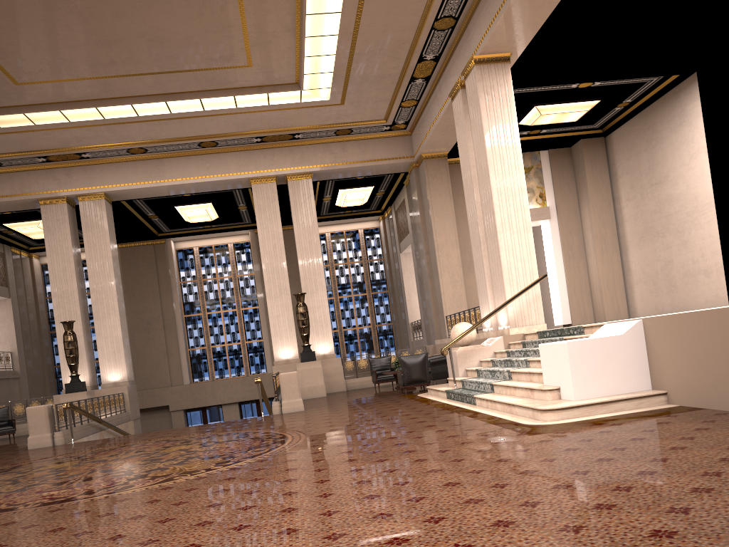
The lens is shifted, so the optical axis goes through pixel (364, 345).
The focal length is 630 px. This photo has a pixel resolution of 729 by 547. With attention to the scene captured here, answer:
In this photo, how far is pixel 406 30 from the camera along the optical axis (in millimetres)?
12607

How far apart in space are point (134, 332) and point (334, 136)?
11.4m

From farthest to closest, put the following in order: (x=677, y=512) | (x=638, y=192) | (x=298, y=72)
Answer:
(x=638, y=192) > (x=298, y=72) > (x=677, y=512)

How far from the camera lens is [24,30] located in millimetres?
11118

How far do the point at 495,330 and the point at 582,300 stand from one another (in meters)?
7.11

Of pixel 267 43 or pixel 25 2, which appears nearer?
pixel 25 2

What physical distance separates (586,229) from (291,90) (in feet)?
31.4

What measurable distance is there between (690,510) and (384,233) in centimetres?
2262

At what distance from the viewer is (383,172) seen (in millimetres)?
19049

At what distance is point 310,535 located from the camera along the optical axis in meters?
3.56

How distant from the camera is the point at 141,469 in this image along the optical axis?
7.24 m

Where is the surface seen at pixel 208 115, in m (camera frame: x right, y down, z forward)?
(-3.85, -5.68, 15.50)

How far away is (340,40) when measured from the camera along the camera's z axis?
12.7 meters

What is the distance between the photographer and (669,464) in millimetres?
4110

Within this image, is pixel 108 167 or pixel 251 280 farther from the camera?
pixel 251 280

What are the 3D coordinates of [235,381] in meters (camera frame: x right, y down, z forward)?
(-4.94, 1.37, 23.96)

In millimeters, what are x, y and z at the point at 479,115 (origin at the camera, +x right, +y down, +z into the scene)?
(2226, -4448, 12146)

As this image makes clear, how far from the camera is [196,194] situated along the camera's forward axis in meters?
19.2

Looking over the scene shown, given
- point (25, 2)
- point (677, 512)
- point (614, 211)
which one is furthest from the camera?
point (614, 211)

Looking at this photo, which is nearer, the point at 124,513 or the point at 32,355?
the point at 124,513

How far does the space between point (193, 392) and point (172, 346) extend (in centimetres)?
200

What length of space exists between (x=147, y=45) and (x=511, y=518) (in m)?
12.1

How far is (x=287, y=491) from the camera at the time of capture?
15.9ft
